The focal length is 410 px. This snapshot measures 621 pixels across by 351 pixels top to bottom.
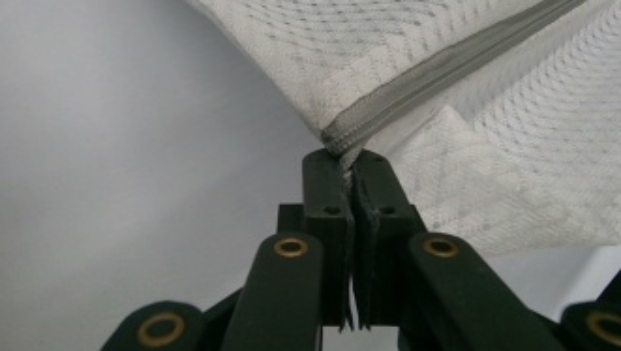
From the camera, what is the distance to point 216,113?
0.591ft

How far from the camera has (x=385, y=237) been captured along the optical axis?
0.077m

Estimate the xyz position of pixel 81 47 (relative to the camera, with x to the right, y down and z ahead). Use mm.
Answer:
(-109, -61, 187)

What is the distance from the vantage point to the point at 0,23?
0.187 meters

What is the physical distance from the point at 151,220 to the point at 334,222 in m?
0.095

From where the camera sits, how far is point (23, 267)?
0.436ft

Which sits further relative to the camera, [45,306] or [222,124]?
[222,124]

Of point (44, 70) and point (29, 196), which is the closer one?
point (29, 196)

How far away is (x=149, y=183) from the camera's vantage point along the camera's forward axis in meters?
0.157

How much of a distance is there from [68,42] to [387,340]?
191 mm

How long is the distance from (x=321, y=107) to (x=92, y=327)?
10.0cm

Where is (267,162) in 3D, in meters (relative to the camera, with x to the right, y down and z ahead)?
(-0.018, -0.006, 0.171)

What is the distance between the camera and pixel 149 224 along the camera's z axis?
0.148 metres

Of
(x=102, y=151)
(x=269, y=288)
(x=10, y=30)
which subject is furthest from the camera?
(x=10, y=30)

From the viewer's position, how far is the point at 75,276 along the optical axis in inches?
5.29

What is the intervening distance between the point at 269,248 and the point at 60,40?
17.8 centimetres

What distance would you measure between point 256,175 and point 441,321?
0.385 ft

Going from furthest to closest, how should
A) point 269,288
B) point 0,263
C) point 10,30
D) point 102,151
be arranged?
point 10,30 > point 102,151 > point 0,263 > point 269,288

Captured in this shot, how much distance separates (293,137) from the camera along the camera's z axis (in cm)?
18.0

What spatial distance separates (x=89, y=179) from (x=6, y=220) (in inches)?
1.16

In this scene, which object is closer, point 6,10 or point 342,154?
point 342,154

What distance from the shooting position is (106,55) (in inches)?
7.37

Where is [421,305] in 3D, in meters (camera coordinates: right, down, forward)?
(0.018, 0.021, 0.067)
